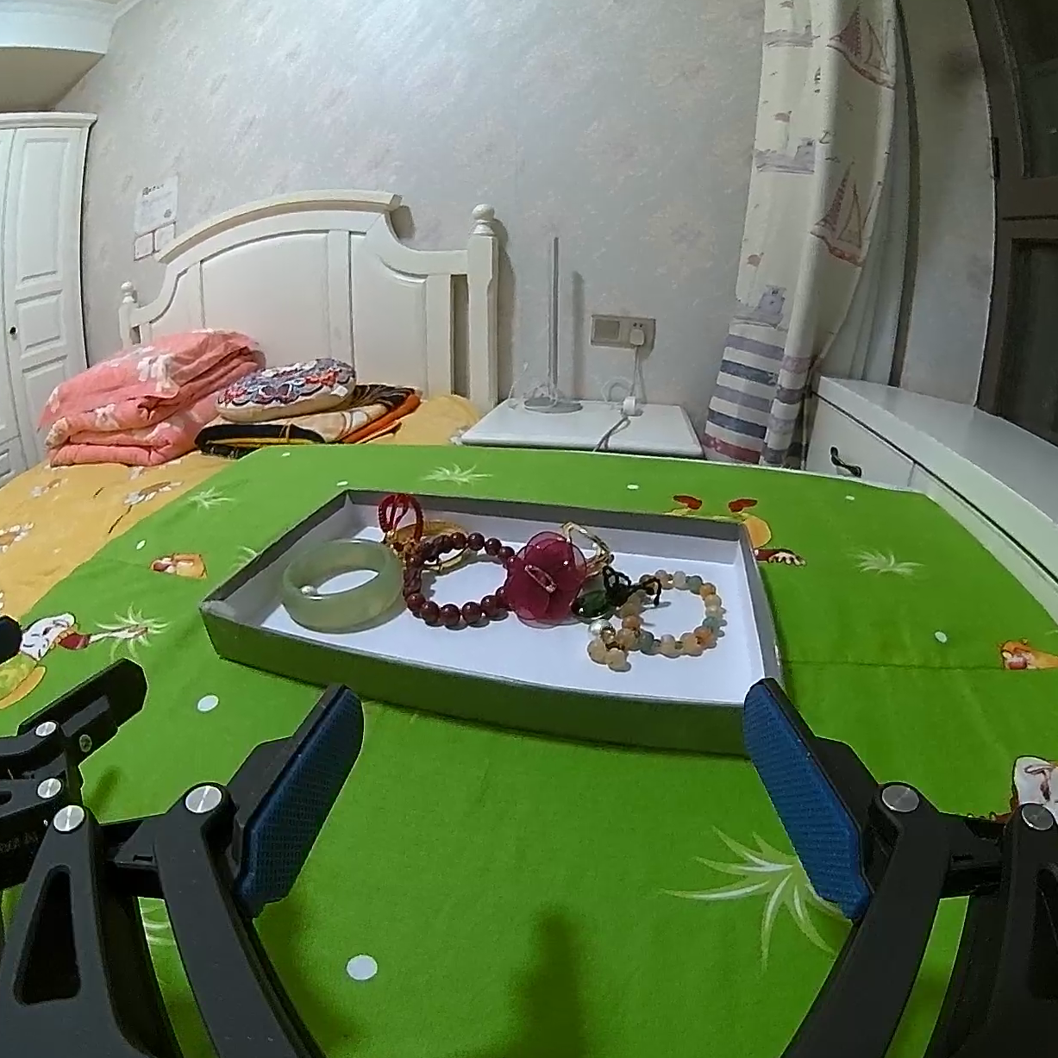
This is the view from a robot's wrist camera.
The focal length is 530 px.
Measured from the camera, the closer of the white nightstand and the crimson fabric flower is the crimson fabric flower.
distance from the white nightstand at (663, 429) to the crimson fabric flower at (543, 581) is roughly 99.2 cm
The crimson fabric flower is roughly 4.0 cm across.
